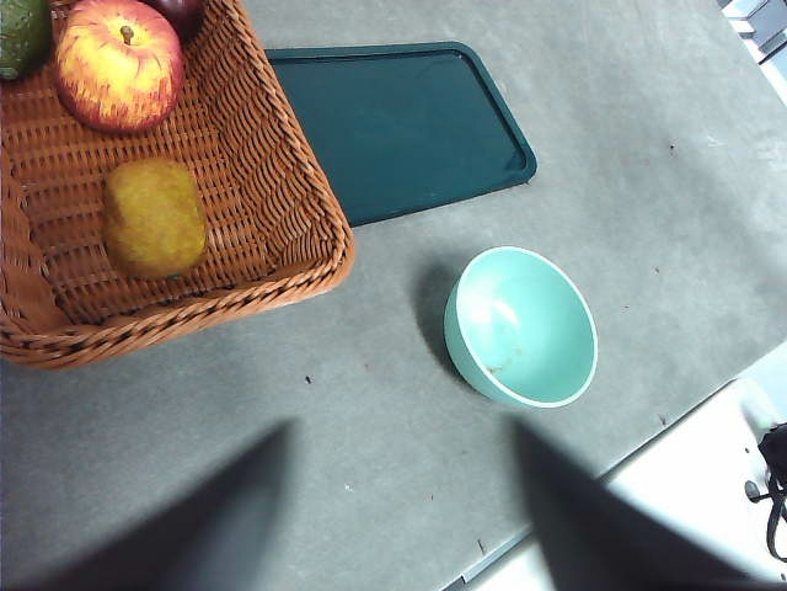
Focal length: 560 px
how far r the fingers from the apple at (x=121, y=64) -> About 288 mm.
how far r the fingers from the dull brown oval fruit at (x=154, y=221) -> About 235 mm.
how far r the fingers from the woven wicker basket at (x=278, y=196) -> About 275 mm.
